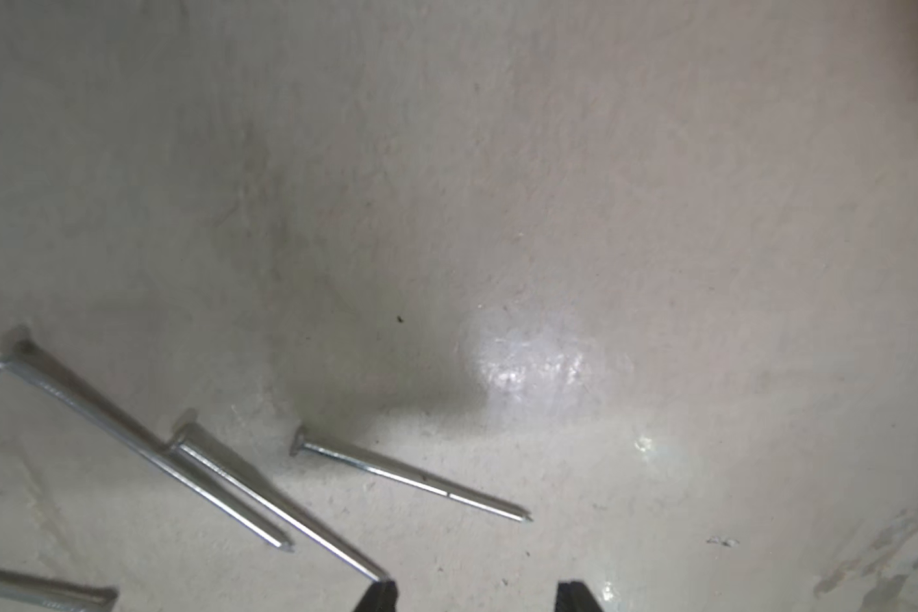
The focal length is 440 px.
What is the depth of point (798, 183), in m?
0.11
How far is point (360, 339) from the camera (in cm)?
10.2
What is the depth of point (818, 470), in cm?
16.2
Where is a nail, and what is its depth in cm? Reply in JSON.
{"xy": [343, 453], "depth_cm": 11.2}
